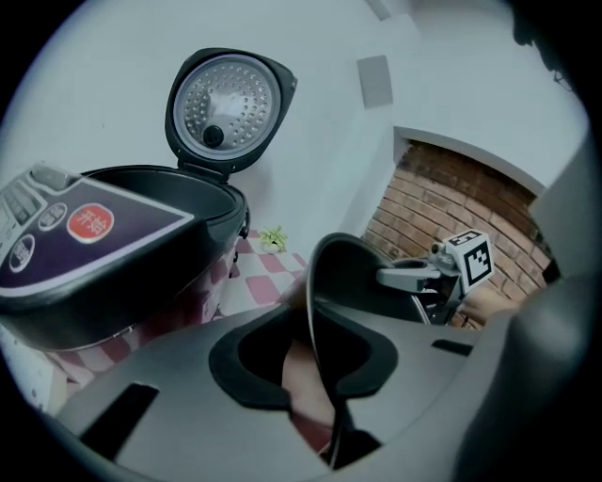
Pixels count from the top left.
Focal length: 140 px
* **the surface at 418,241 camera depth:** 50 centimeters
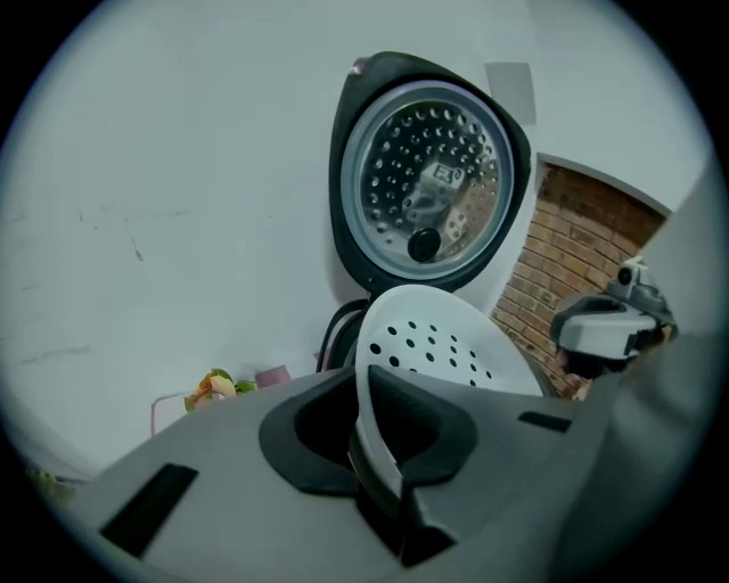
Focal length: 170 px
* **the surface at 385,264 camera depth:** 21 centimeters
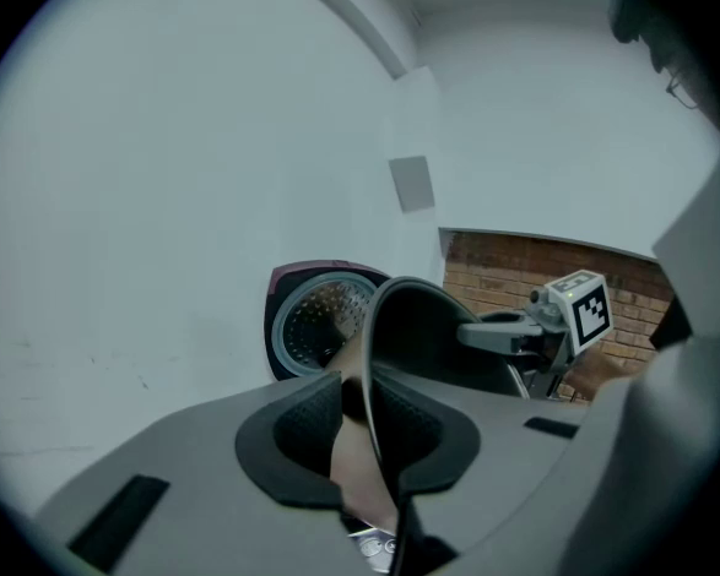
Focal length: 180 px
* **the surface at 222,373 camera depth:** 29 centimeters
